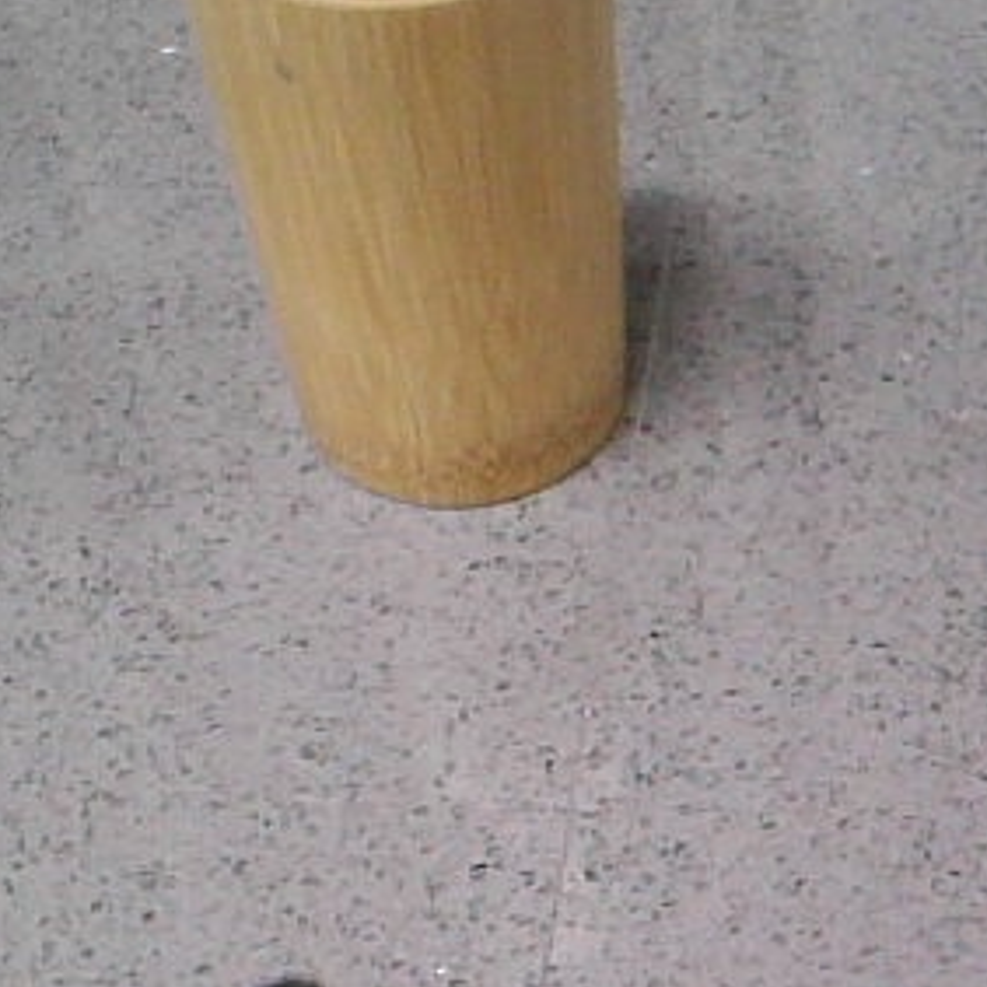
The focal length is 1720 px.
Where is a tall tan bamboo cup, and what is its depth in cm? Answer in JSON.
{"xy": [446, 309], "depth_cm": 34.7}
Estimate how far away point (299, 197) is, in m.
0.32
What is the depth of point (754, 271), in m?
0.45
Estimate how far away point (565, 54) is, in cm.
32.3
